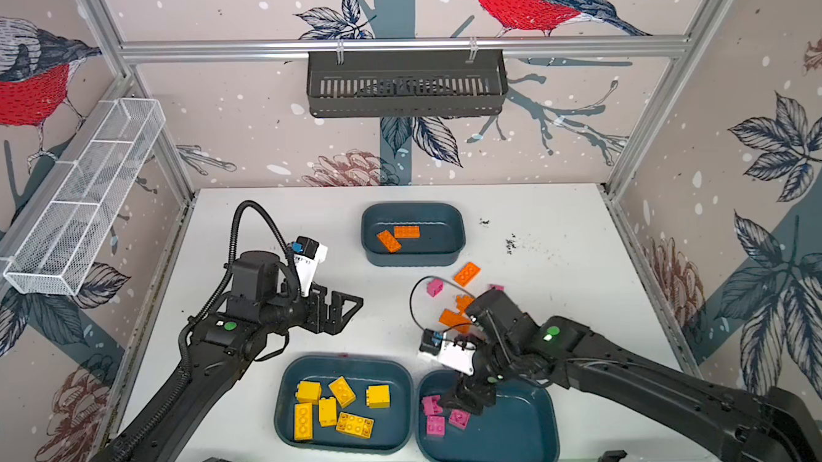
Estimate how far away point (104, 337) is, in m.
0.924
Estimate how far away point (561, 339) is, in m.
0.581
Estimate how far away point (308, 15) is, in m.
0.950
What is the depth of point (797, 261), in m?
0.711
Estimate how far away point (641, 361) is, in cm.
52.2
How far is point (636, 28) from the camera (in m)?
0.961
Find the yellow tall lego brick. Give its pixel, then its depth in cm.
(328, 406), 84.2 cm
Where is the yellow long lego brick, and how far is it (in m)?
(303, 413), 0.851 m
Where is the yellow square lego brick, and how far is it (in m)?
(378, 396), 0.850 m
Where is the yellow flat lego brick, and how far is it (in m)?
(339, 388), 0.876 m
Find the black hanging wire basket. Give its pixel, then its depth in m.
(363, 84), 1.103 m
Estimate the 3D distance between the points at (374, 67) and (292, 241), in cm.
47.4
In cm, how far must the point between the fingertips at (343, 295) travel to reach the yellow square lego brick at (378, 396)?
21.2
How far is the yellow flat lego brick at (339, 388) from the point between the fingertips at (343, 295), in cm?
20.5
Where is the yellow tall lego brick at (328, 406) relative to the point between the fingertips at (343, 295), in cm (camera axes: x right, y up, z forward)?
-3.2, -21.4, 3.7
